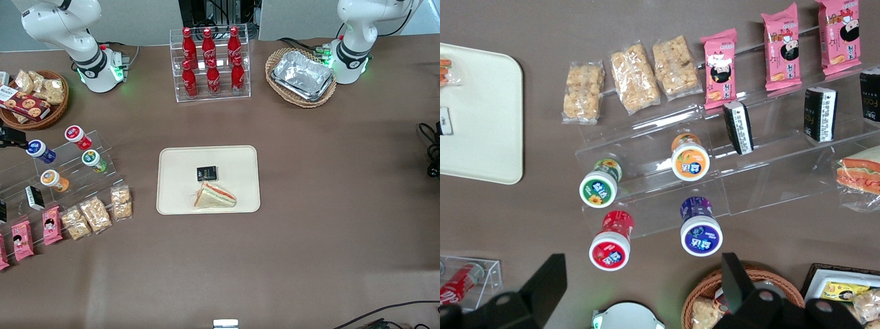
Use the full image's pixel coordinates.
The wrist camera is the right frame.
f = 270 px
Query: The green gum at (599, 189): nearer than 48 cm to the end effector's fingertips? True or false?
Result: true
